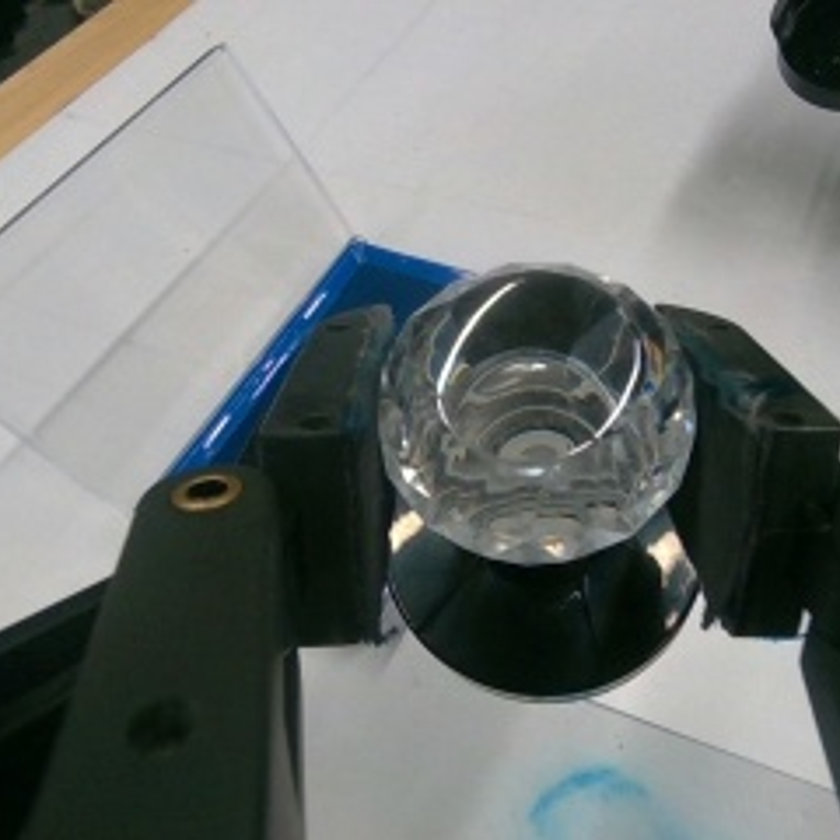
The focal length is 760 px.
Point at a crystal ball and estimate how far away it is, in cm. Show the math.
Pixel: (582, 393)
Opposite edges: (537, 267), (537, 565)
Apparent size = 565 - 267 = 298 px
Actual size ~ 3.6 cm
Depth = focal length * actual size / apparent size = 760 * 3.6 / 298 = 9.2 cm
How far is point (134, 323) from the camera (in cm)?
24.2
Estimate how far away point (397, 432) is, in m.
0.091
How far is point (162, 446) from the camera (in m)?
0.259
